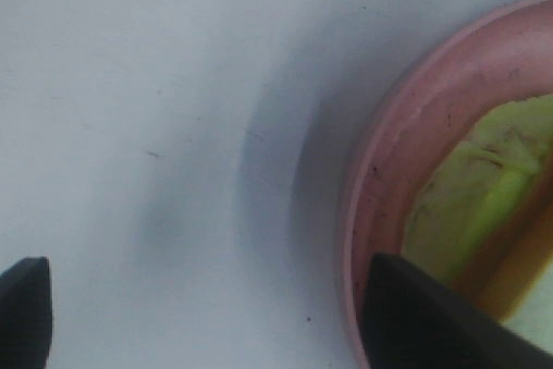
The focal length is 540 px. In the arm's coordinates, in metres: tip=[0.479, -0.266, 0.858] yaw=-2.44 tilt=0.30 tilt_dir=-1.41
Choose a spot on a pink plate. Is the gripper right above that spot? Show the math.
Pink plate: at (500, 60)
Spot straight below the gripper: (162, 200)
Error right in the image ≈ 0.140 m
Error up in the image ≈ 0.059 m
Image right, in the arm's axes = (cos(yaw), sin(yaw)) = (cos(-2.44), sin(-2.44)) = (-0.764, -0.645)
Image up, in the arm's axes = (-sin(yaw), cos(yaw)) = (0.645, -0.764)
Move = error right × image right + error up × image up = 0.140 × (-0.764, -0.645) + 0.059 × (0.645, -0.764) = (-0.069, -0.135) m
New position = tip + move = (0.479, -0.266) + (-0.069, -0.135) = (0.410, -0.401) m
Length of the move = √((-0.069)² + (-0.135)²) = 0.152 m
Lined up (within 0.02 m)? 0.152 ≥ 0.02, so no
